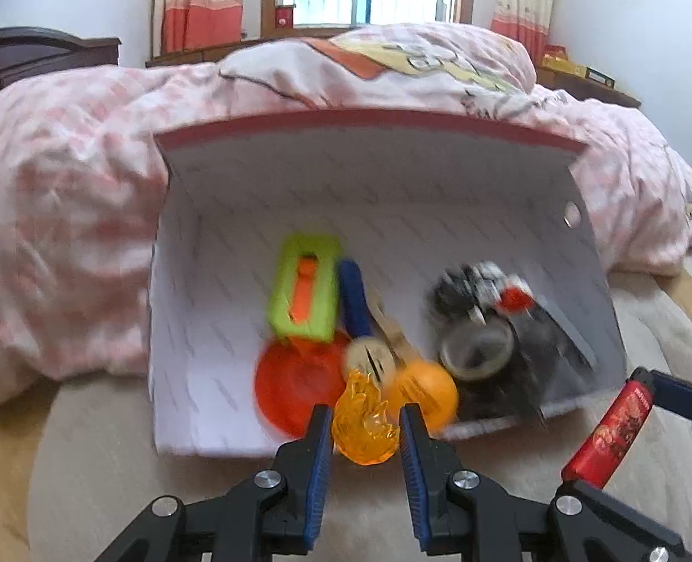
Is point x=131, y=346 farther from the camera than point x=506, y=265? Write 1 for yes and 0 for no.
0

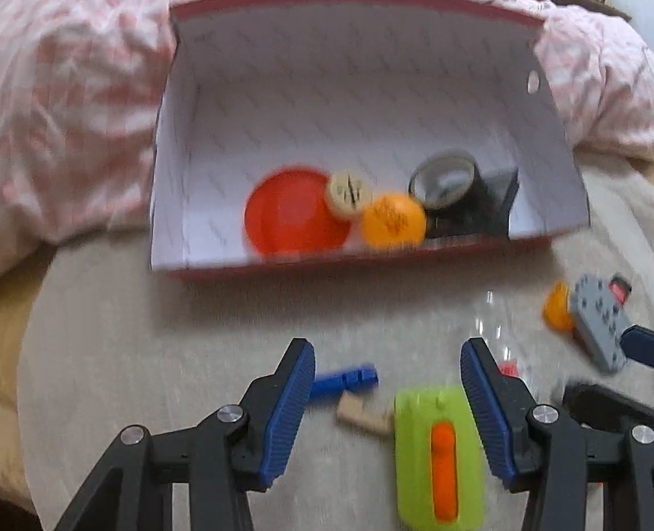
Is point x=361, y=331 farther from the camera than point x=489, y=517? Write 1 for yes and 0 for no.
1

